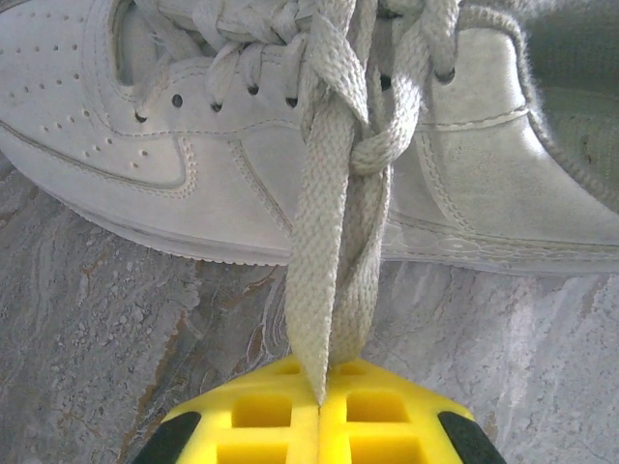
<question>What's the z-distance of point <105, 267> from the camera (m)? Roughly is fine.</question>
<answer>0.18 meters</answer>
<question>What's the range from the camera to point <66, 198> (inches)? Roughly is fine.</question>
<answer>6 inches</answer>
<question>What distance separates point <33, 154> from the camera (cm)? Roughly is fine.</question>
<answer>14 centimeters</answer>
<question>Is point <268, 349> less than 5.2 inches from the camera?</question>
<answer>nope</answer>
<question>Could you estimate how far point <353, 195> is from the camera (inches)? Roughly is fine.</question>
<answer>3 inches</answer>
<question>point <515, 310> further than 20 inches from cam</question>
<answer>nope</answer>
